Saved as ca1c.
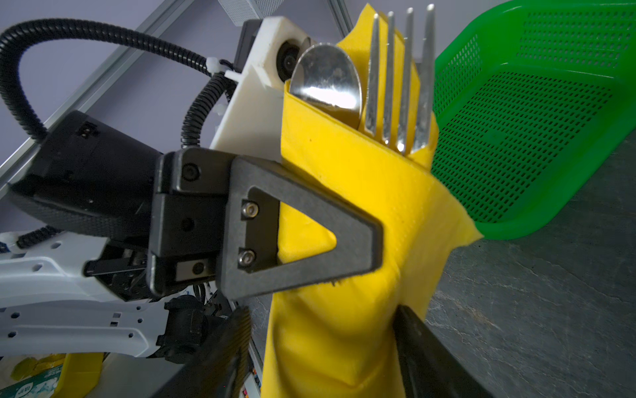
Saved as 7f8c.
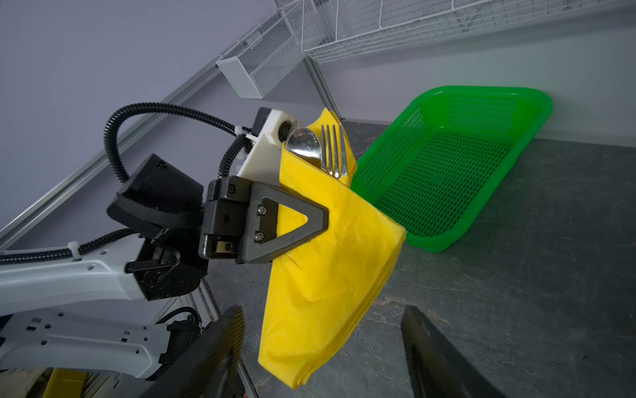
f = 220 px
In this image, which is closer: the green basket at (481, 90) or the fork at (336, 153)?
the fork
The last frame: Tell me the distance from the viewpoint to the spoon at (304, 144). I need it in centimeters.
18.9 centimetres
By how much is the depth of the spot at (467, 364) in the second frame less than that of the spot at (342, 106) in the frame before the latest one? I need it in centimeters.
2.5 centimetres
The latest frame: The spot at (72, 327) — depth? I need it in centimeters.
31.4 centimetres
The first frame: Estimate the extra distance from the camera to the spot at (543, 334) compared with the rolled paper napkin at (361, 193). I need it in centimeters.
17.4 centimetres
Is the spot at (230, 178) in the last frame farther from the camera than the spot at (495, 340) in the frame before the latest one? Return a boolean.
false
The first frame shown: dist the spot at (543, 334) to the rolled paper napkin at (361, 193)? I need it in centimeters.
33.2 centimetres
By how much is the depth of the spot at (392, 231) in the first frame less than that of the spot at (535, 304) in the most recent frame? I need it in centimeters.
24.3 centimetres
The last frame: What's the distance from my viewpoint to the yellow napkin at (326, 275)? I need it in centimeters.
15.3 centimetres
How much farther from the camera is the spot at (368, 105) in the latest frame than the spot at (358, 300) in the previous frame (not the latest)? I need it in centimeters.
68.8 centimetres
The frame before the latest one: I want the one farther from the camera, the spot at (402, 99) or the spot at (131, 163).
the spot at (131, 163)
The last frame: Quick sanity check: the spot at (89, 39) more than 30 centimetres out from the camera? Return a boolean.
true
